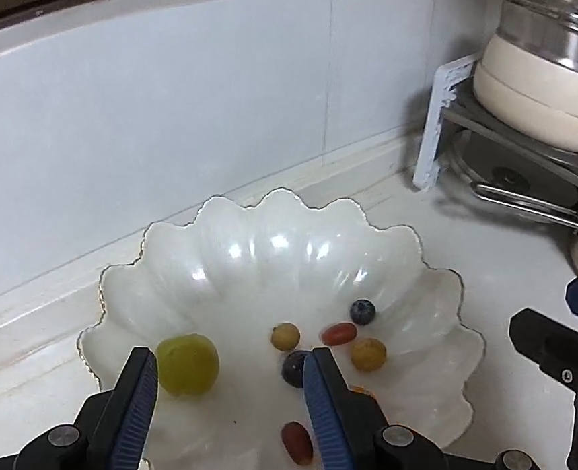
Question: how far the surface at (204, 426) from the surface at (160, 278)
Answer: The actual distance between the surface at (204, 426) and the surface at (160, 278) is close to 0.129 m.

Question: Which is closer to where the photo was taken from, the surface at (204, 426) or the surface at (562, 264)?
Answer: Between the surface at (204, 426) and the surface at (562, 264), the one more in the foreground is the surface at (204, 426).

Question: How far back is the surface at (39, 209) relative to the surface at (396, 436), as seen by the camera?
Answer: The distance from the camera to the surface at (39, 209) exceeds that to the surface at (396, 436) by 0.196 m.

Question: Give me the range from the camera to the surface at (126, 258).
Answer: The camera depth at the surface at (126, 258) is 0.348 m.

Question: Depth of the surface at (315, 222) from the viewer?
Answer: Relative to the camera, the surface at (315, 222) sits at a depth of 0.383 m.

